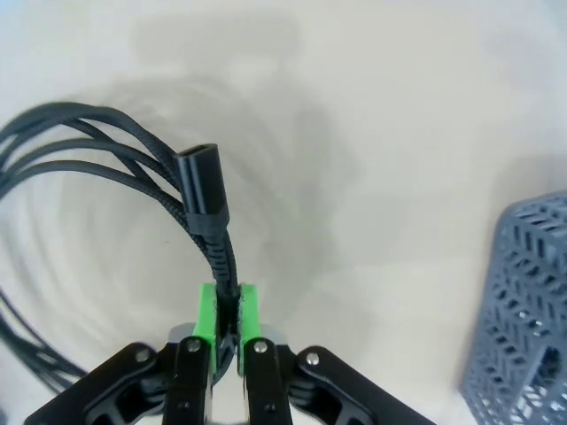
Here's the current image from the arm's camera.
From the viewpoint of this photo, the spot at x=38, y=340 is 178mm away.
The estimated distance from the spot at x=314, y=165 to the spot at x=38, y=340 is 230mm.
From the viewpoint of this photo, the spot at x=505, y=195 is 187mm away.
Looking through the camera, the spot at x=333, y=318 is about 199mm away.
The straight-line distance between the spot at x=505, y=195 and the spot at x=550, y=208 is 37mm.
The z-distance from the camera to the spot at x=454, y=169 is 175mm.
